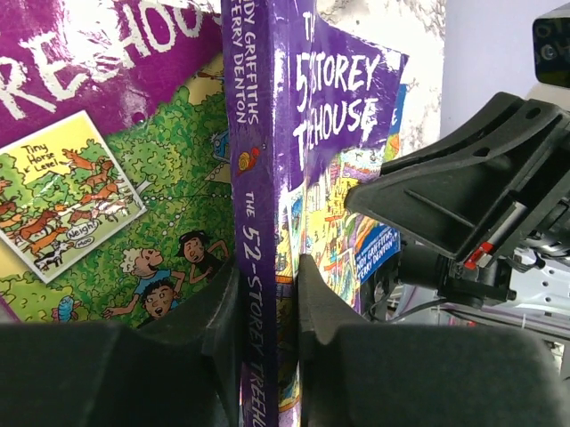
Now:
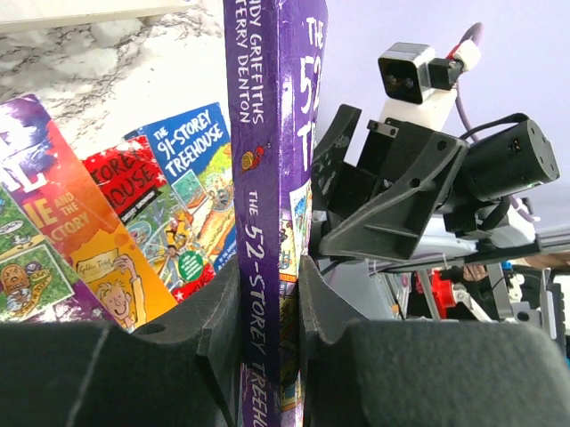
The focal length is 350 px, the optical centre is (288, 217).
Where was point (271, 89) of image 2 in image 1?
moved
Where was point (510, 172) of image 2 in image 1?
moved
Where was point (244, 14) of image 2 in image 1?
moved
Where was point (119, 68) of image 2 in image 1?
[335, 9]
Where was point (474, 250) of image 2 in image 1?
out of view
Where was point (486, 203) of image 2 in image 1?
out of view
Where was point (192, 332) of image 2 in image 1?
on the gripper
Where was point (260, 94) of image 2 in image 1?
moved
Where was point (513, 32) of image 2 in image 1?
out of view
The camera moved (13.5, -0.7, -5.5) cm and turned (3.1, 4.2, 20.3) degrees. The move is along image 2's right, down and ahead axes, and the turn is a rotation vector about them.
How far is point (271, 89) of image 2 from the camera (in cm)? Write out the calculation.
Match in image 1: it moved, so can't triangulate
Depth by eye ~ 9.9 cm
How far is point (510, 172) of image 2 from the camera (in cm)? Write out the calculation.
Match in image 1: it moved, so can't triangulate
Depth by eye ~ 29.4 cm
